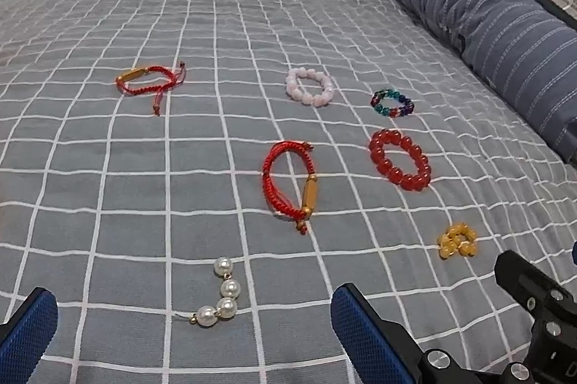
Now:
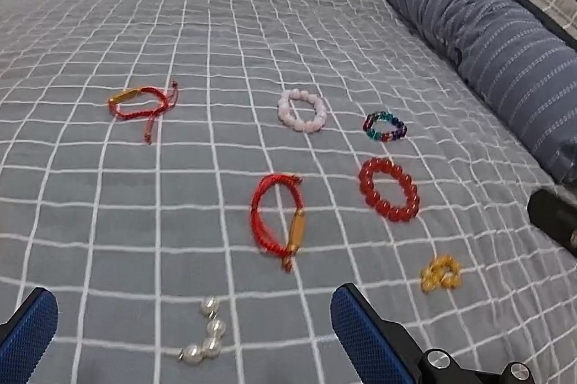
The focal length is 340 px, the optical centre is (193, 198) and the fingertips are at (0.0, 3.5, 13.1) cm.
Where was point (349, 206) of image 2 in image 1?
[361, 174]
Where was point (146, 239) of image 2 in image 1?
[156, 203]
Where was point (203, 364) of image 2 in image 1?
[218, 327]
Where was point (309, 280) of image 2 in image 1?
[325, 242]
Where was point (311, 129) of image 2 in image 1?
[319, 103]
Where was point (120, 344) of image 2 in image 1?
[129, 307]
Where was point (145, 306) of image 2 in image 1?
[155, 268]
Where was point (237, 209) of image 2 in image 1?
[248, 174]
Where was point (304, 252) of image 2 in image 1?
[318, 215]
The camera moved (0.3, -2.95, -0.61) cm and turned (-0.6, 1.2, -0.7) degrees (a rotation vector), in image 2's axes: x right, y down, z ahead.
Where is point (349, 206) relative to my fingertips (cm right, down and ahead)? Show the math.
Same point in image 1: (361, 174)
Lens distortion: too large to triangulate
Depth ≈ 27.6 cm
Right of the camera ≈ 13.8 cm
Down from the camera ≈ 0.7 cm
From the fingertips = (right, down, depth) - fingertips = (13.8, 0.7, 27.6) - (0.0, 3.5, 13.1) = (13.8, -2.8, 14.5) cm
Would the fingertips close on that exact spot? no
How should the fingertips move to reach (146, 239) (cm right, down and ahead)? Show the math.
Same point in image 1: (156, 203)
Lens distortion: small
Corrected for the turn = (156, 203) rotated by (0.6, -1.2, 0.7) degrees = (149, 199)
Parallax in y = 199 - 239 = -40 px
Pixels from centre = 199 - 198 = 1 px
Depth = (focal length · move down - pixels from centre · move ahead) / parallax = (340 · (-2.95) - 1 · (-0.61)) / (-40) = (-1003 - (-0.61)) / (-40) = -1002.39 / (-40) = 25.1 cm
Right of the camera = (x - centre x) · depth / focal length = (146 - 193) · 25.1 / 340 = -3.5 cm
Down from the camera = (y - centre y) · depth / focal length = (239 - 198) · 25.1 / 340 = 3.0 cm
From the fingertips = (right, down, depth) - fingertips = (-3.5, 3.0, 25.1) - (0.0, 3.5, 13.1) = (-3.5, -0.5, 12.0) cm
Would the fingertips close on that exact spot? no
